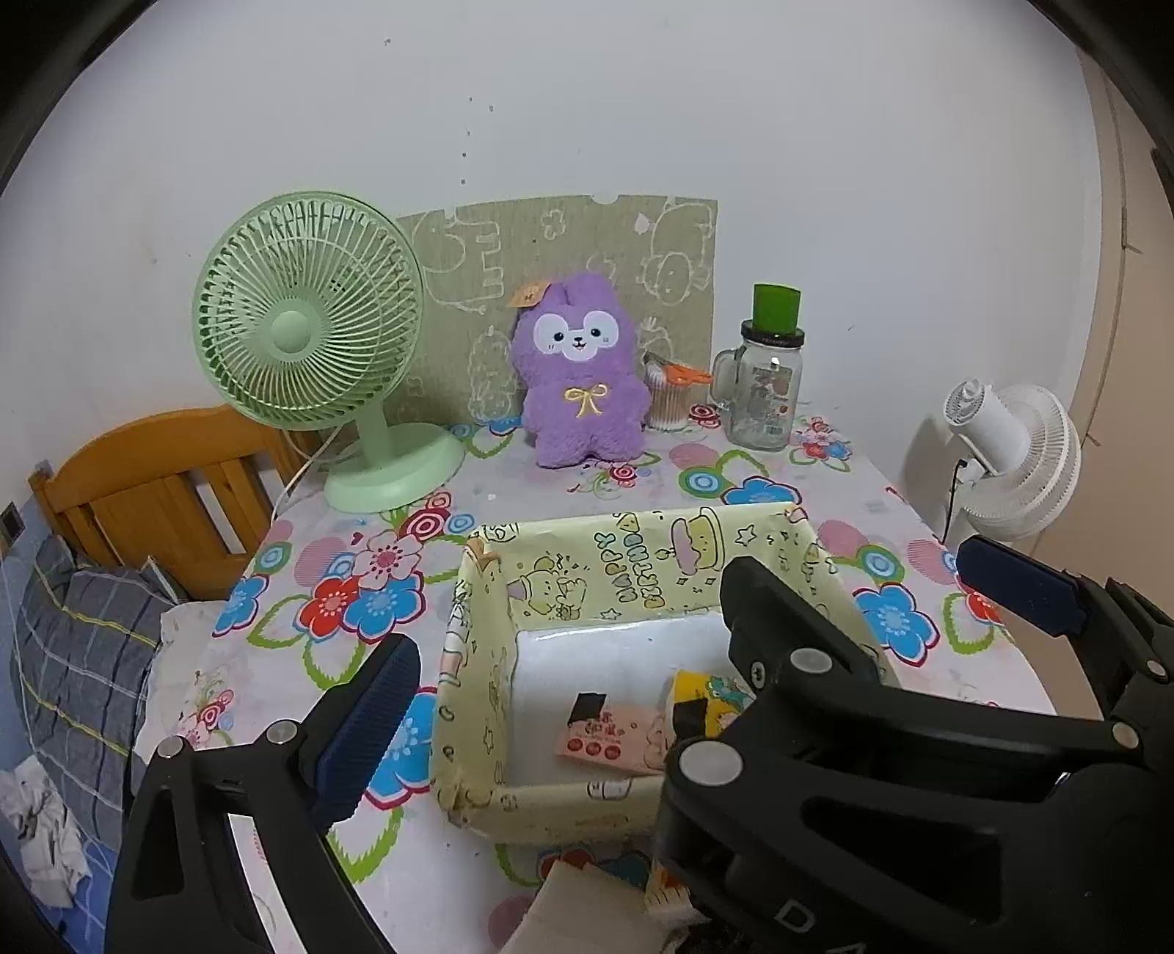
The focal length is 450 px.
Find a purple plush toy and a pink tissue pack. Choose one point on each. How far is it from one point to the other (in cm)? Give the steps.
Purple plush toy: pixel (580, 383), depth ≈ 44.5 cm
Pink tissue pack: pixel (613, 742), depth ≈ 22.2 cm
Difference across the image ≈ 25.6 cm
Depth difference = 44.5 − 22.2 = 22.3 cm
Straight-line distance = √(difference across the image² + depth difference²) = √(25.6² + 22.3²) = 34.0 cm
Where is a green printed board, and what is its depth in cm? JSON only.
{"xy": [454, 257], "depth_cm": 45.6}
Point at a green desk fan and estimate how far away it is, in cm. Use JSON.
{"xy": [309, 315], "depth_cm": 26.9}
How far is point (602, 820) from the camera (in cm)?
13.6
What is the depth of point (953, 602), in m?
0.294
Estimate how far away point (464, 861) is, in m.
0.181
